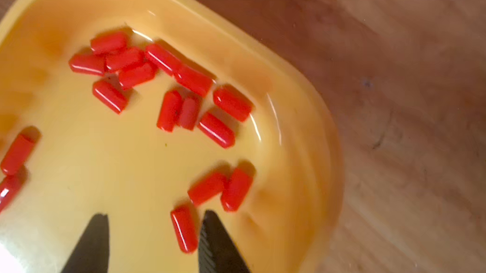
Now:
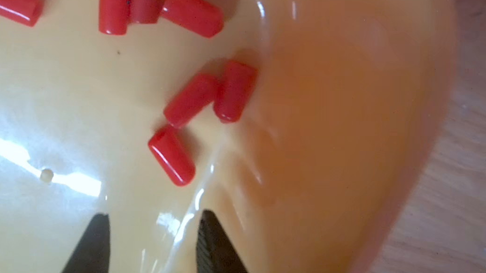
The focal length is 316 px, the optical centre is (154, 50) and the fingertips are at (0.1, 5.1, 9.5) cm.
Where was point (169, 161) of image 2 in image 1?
[182, 231]
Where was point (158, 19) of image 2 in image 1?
[193, 128]
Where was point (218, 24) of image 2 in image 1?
[231, 140]
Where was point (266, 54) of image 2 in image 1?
[258, 167]
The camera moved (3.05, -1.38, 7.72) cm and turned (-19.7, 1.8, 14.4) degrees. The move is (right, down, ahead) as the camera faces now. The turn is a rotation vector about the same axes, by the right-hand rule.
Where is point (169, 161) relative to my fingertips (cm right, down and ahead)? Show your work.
In image 1: (182, 231)
Lens distortion: small, but non-square pixels can throw off triangulation
Depth ~ 13.2 cm
Right of the camera ~ 0.6 cm
Down from the camera ~ 4.3 cm
Offset = (right, down, depth) - fingertips = (0.6, 4.3, 13.2) - (0.1, 5.1, 9.5) = (0.5, -0.8, 3.7) cm
Between the fingers? no
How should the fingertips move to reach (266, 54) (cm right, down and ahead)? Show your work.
In image 1: (258, 167)
Lens distortion: small, but non-square pixels can throw off triangulation
Depth ~ 12.6 cm
Right of the camera = (x - centre x) * depth / focal length = (266 - 154) * 12.6 / 316 = 4.5 cm
Down from the camera = (y - centre y) * depth / focal length = (54 - 50) * 12.6 / 316 = 0.2 cm
Offset = (right, down, depth) - fingertips = (4.5, 0.2, 12.6) - (0.1, 5.1, 9.5) = (4.4, -4.9, 3.1) cm
Between the fingers? no
